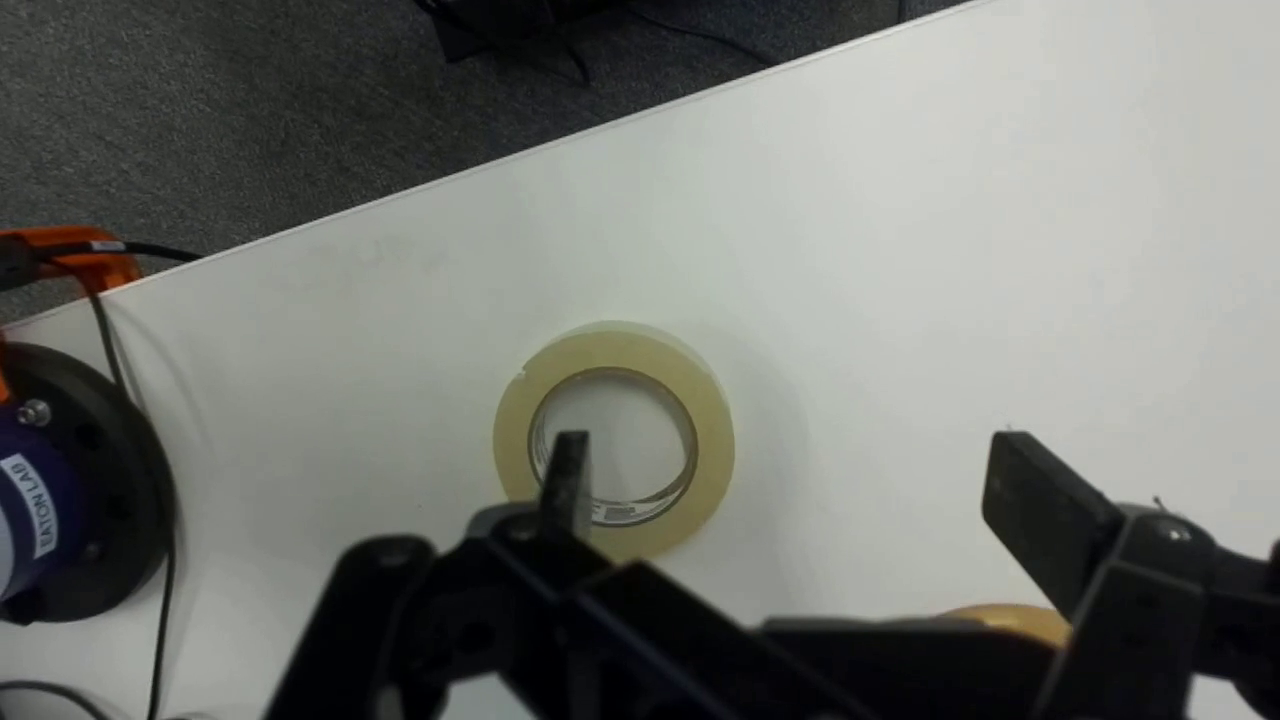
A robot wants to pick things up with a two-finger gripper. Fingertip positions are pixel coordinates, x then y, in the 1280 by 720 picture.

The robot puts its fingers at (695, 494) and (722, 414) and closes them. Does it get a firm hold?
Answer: No

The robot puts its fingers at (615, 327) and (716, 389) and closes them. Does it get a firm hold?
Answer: No

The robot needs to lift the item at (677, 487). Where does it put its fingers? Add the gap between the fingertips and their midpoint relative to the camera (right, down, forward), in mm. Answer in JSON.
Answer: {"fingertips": [[665, 442], [752, 468]], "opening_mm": 45, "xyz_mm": [33, 46, 367]}

